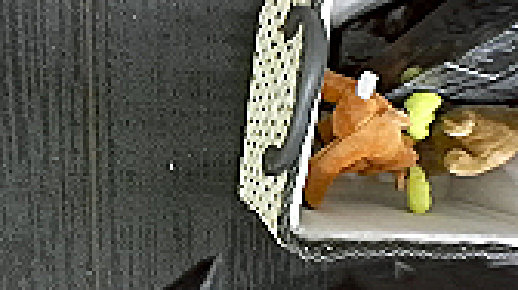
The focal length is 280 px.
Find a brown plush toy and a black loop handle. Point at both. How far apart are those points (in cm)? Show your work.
Brown plush toy: at (476, 131), depth ≈ 33.6 cm
Black loop handle: at (279, 158), depth ≈ 23.2 cm
Offset across the image ≈ 25.2 cm
Depth offset = 33.6 − 23.2 = 10.4 cm
Straight-line distance = √(offset across the image² + depth offset²) = √(25.2² + 10.4²) = 27.3 cm
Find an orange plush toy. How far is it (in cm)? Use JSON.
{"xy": [368, 149], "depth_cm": 30.6}
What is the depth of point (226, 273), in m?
0.411
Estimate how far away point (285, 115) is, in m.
0.264
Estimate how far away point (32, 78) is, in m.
0.316
